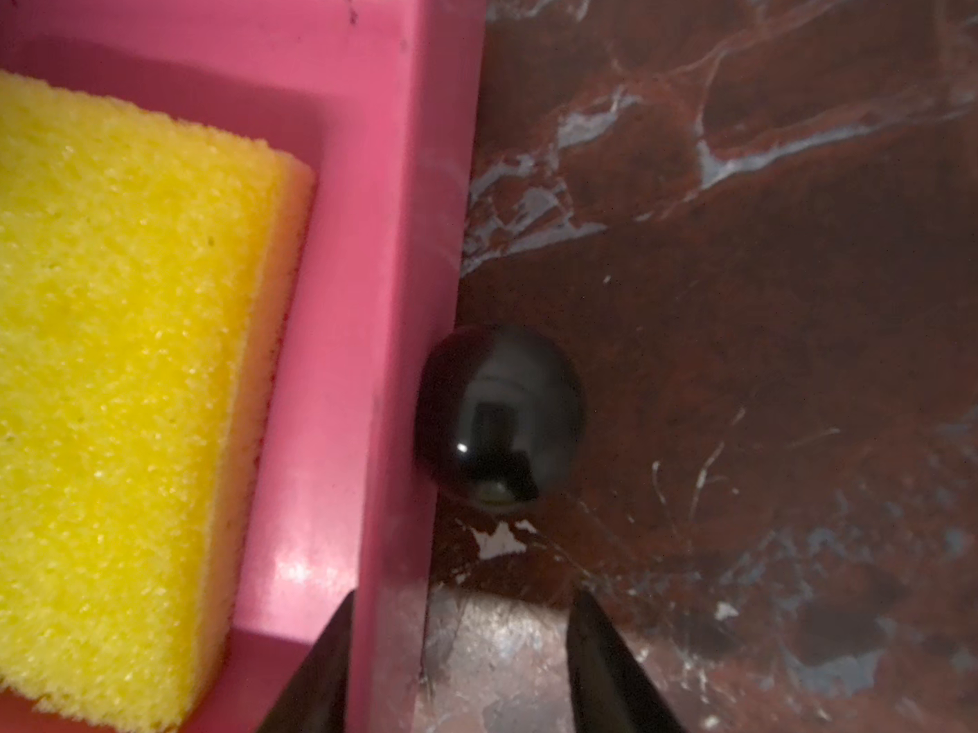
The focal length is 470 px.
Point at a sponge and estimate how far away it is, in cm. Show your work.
Location: (100, 296)
Opposite edges: (19, 692), (132, 106)
Apparent size = √((132 - 19)² + (692 - 106)²) = 597 px
True size ≈ 13.1 cm
Depth = focal length × true size / apparent size = 470 × 13.1 / 597 = 10.3 cm
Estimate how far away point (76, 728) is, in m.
0.107
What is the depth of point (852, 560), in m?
0.099
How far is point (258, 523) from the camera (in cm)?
12.0
